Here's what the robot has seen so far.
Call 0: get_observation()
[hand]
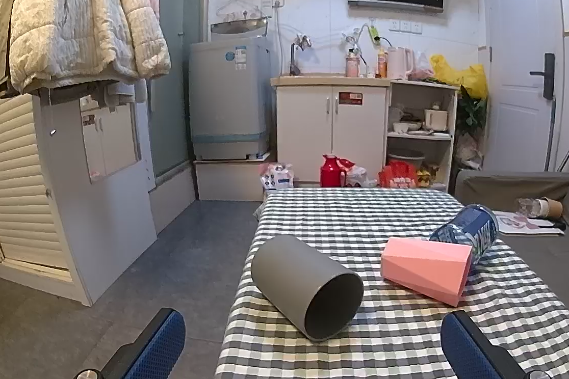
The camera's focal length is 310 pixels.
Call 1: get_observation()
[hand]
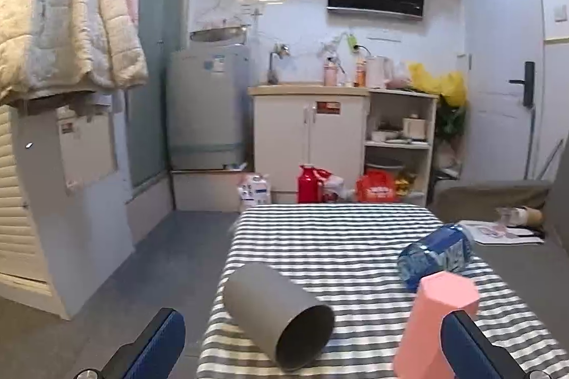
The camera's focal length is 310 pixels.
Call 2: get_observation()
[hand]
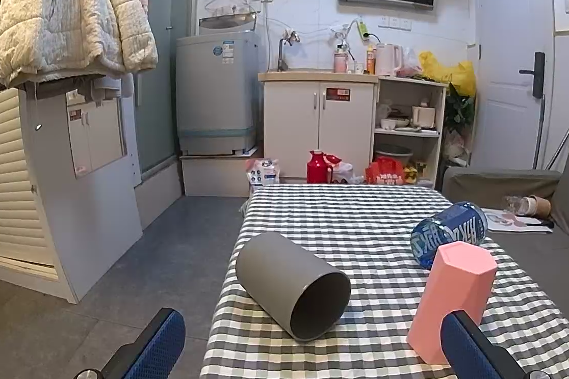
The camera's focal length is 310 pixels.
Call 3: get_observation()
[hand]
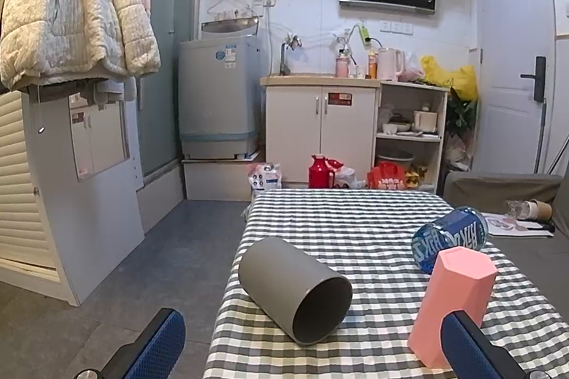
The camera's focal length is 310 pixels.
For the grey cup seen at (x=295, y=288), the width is 6.8 cm.
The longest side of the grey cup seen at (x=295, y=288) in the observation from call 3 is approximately 11.6 cm.
